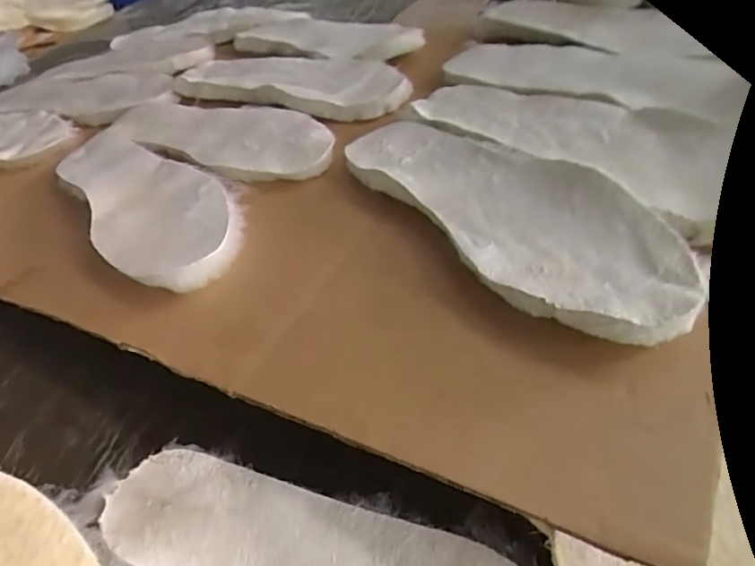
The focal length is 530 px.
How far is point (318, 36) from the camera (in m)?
0.621
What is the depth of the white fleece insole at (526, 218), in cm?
32.6
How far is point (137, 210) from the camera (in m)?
0.416
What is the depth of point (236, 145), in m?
0.481
